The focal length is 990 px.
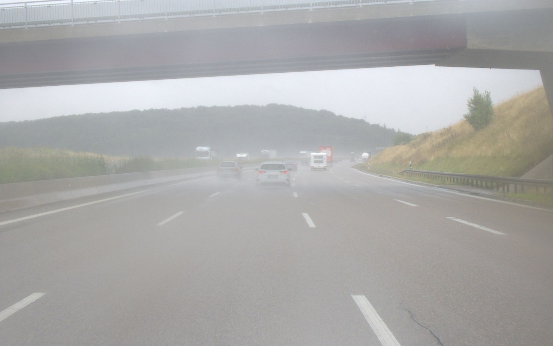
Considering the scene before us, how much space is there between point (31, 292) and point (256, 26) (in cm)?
3476

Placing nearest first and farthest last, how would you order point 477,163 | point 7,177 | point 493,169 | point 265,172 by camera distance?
point 7,177 → point 265,172 → point 493,169 → point 477,163

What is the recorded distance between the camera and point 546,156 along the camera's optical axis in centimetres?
5662

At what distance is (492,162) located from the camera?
229 feet

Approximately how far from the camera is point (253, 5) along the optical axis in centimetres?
4522

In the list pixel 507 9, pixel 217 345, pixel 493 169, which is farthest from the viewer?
pixel 493 169

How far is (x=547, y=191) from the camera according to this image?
136 feet

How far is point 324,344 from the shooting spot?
318 inches

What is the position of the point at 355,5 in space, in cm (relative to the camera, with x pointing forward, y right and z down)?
(4454, 366, -733)

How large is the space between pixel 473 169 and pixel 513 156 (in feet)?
26.6

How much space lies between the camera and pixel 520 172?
5696 cm

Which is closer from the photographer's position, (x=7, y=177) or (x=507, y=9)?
(x=7, y=177)

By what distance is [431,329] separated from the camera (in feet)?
29.0

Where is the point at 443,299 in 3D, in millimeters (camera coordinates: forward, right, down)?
(10786, 1849, 1406)

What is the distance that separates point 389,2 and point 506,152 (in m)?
27.9

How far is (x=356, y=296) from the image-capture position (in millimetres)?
11053

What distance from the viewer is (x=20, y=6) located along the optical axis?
153ft

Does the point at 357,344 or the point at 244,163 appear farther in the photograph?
the point at 244,163

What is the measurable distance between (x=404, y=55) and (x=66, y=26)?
16301 millimetres

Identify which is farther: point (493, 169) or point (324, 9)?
point (493, 169)

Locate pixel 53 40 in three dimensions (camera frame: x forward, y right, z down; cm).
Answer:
(4686, -1048, -610)

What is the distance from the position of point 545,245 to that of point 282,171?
105ft

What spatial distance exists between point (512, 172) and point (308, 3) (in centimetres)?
2102
